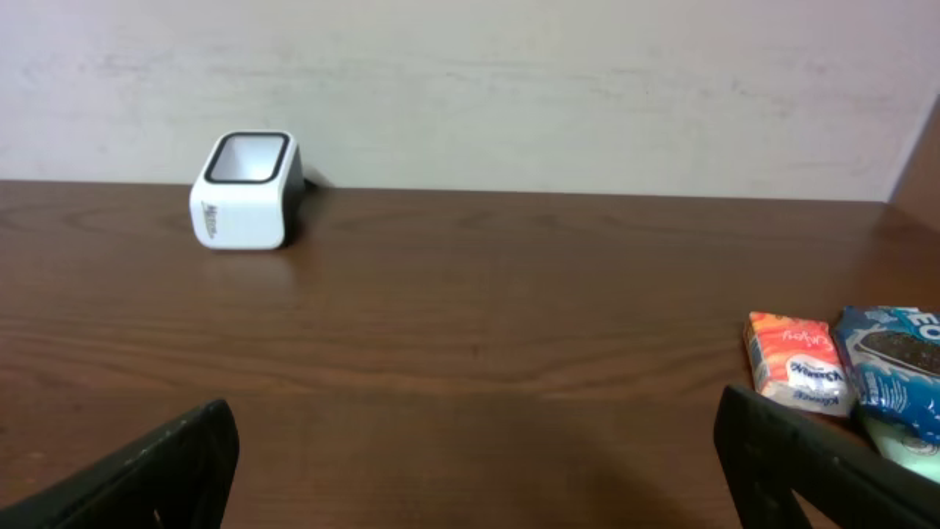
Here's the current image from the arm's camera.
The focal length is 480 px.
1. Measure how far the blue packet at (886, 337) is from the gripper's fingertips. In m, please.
0.34 m
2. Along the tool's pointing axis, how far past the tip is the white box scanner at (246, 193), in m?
0.36 m
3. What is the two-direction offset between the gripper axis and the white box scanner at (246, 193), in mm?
left 208 mm, then down 54 mm
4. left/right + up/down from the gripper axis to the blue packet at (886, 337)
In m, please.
right 0.27 m, then down 0.10 m
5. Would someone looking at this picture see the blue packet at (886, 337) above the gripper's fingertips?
yes
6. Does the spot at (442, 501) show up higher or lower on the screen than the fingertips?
lower
